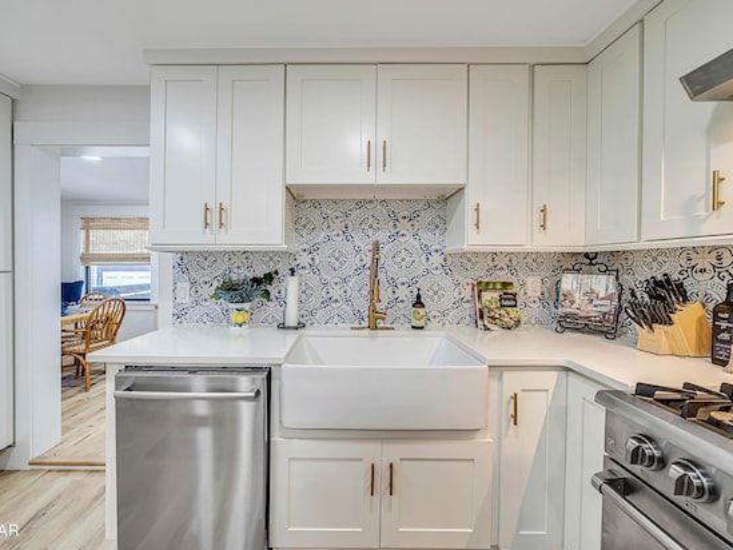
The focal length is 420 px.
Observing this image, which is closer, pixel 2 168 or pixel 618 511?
pixel 618 511

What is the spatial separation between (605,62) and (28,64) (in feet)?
9.36

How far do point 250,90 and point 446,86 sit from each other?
36.8 inches

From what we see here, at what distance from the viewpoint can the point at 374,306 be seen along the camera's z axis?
2208mm

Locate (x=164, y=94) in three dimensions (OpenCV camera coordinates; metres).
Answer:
(-0.97, -0.87, 1.96)

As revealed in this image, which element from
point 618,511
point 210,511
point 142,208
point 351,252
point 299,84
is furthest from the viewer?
point 142,208

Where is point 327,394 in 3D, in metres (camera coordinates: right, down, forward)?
(-0.15, 0.45, 1.58)

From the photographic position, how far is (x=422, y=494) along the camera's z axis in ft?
5.30

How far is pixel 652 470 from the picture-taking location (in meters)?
1.03

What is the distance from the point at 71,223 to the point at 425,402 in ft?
20.8

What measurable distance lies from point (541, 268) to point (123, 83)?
261 centimetres

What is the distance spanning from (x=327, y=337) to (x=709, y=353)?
1569mm

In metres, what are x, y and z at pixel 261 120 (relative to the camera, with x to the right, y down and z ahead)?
(-0.51, -0.74, 1.97)

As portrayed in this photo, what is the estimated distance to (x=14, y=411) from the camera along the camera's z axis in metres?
2.46

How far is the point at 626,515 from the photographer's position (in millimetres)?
1118

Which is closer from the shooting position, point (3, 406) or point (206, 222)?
point (206, 222)

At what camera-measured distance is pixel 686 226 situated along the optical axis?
56.4 inches

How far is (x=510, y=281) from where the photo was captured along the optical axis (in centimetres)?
236

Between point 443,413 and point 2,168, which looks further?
point 2,168

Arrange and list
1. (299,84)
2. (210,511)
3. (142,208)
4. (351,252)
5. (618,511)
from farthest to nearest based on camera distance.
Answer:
(142,208) > (351,252) > (299,84) > (210,511) > (618,511)

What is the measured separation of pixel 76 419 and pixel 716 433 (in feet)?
13.0

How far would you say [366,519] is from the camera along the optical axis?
5.29 feet

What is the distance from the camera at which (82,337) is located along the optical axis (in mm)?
4527
